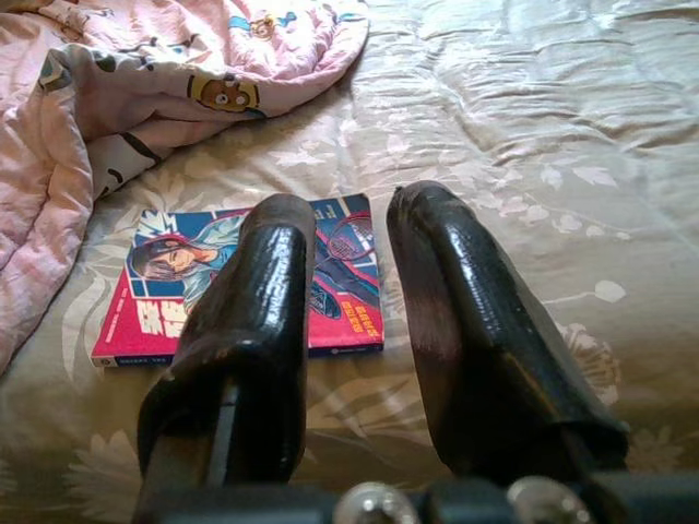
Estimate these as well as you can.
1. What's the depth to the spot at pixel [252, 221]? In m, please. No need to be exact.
approximately 0.08 metres
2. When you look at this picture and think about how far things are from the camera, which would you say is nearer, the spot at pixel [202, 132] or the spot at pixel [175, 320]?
the spot at pixel [175, 320]
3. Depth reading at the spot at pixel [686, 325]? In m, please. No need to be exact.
approximately 0.32 metres
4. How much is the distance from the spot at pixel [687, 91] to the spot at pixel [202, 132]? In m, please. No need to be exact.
approximately 0.58 metres
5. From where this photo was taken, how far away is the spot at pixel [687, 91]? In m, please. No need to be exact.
approximately 0.54 metres
